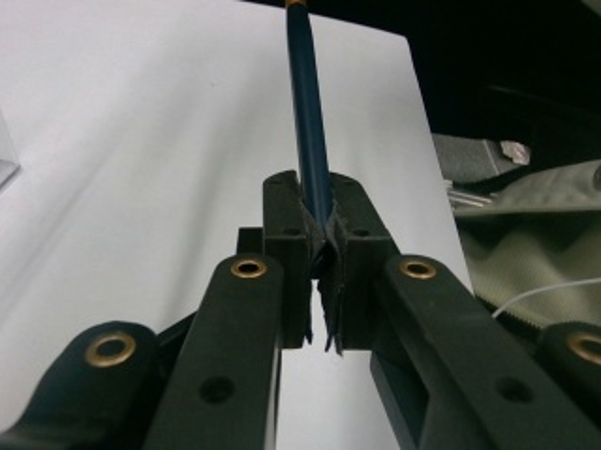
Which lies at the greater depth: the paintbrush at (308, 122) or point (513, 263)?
Point (513, 263)
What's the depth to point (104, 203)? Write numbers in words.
Twenty-one centimetres
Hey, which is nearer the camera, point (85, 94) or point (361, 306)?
Point (361, 306)
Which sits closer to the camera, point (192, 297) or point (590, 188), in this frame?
Point (192, 297)
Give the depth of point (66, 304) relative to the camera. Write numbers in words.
Seventeen centimetres
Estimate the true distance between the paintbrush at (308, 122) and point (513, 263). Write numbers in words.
Twenty-five centimetres
